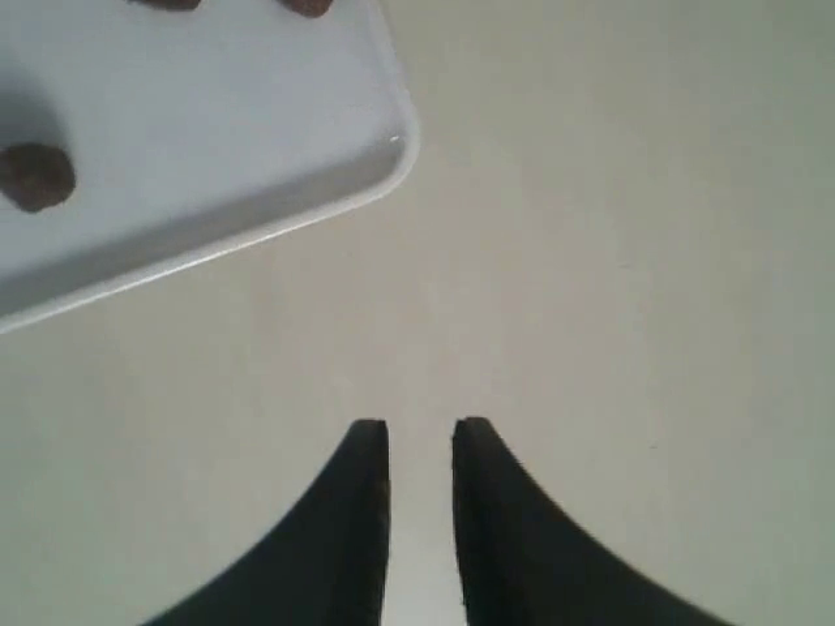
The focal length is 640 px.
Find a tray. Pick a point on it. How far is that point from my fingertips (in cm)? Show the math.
Where the fingertips would meet: at (423, 468), depth: about 12.0 cm
Tray: at (235, 145), depth: about 27.1 cm
Forward = object depth - fingertip depth = 27.1 - 12.0 = 15.1 cm
Right of the fingertips: about -7.7 cm
Down from the fingertips: about -9.3 cm
Straight-line distance = sqrt(forward^2 + right^2 + down^2) = sqrt(15.1^2 + (-7.7)^2 + (-9.3)^2) = 19.3 cm
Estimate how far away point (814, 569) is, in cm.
41.9
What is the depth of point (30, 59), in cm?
24.5
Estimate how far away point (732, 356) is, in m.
0.36
